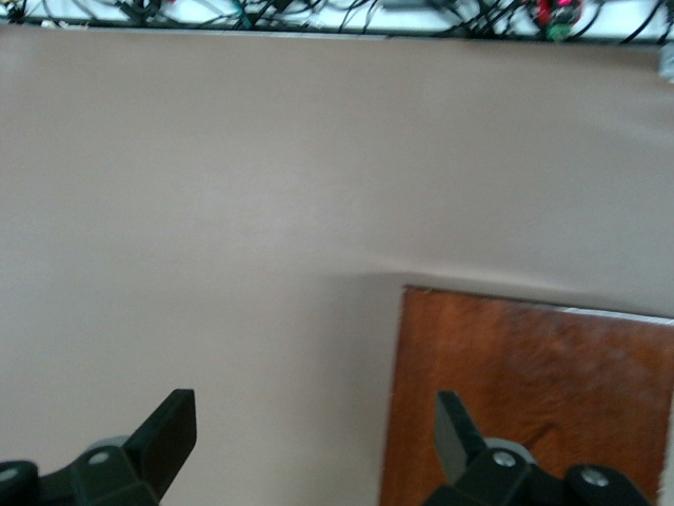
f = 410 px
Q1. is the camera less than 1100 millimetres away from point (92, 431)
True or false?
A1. True.

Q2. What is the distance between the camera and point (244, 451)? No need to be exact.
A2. Approx. 676 millimetres.

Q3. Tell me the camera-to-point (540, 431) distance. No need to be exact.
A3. Approx. 393 millimetres.

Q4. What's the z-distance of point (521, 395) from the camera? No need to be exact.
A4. Approx. 396 millimetres.

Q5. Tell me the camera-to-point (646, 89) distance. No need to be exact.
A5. Approx. 554 millimetres.

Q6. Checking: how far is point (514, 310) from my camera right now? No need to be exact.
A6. Approx. 395 millimetres.

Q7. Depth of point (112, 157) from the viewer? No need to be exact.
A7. Approx. 706 millimetres.

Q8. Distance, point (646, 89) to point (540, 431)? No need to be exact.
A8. Approx. 486 millimetres.

